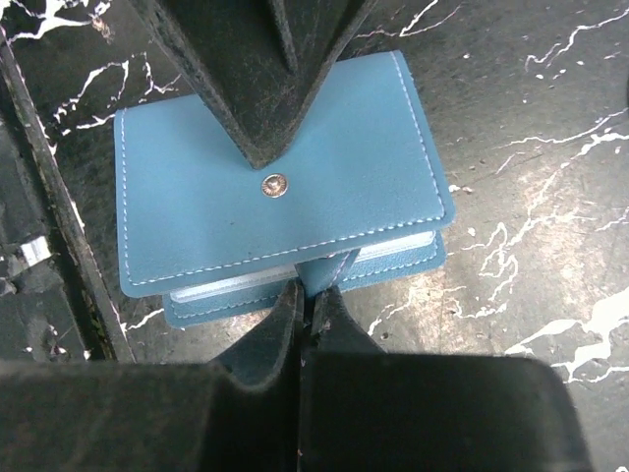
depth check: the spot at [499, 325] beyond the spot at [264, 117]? yes
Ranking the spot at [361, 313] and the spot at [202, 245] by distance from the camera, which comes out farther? spot at [361, 313]
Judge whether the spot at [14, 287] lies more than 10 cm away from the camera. yes
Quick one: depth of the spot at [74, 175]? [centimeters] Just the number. 16.9
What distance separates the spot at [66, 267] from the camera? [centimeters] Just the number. 17.0
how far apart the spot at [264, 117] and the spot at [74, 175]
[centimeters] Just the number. 9.5
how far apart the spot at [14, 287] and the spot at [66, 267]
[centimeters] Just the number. 2.2
